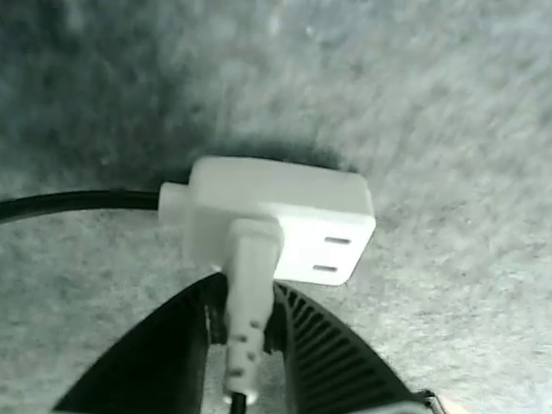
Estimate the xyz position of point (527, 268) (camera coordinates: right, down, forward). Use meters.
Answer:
(0.099, 0.024, 0.175)

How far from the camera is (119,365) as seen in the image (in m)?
0.090

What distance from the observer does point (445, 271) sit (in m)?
0.174

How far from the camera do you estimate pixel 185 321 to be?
107 mm

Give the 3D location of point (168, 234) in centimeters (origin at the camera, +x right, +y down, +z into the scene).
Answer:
(-3.7, 0.9, 15.5)

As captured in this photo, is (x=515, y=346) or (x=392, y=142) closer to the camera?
(x=392, y=142)

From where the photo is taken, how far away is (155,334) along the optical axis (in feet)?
0.330

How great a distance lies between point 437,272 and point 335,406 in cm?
10.5

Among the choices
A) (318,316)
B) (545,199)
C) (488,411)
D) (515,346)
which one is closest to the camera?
(318,316)

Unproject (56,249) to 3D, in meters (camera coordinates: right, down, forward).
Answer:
(-0.076, 0.015, 0.155)

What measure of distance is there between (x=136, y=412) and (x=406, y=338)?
0.495ft

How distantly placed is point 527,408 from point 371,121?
229 mm

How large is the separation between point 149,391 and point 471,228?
12.2 cm

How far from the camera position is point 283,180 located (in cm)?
12.9

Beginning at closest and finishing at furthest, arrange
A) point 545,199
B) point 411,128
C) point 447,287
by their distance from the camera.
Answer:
point 411,128 → point 545,199 → point 447,287

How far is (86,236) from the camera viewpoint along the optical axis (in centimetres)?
15.2

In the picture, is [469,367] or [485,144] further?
[469,367]

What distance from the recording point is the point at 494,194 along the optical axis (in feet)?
0.489

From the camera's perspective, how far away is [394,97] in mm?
123

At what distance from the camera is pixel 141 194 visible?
138mm

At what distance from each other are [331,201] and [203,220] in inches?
1.45

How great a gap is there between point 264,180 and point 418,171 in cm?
5.0

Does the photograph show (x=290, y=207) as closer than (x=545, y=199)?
Yes
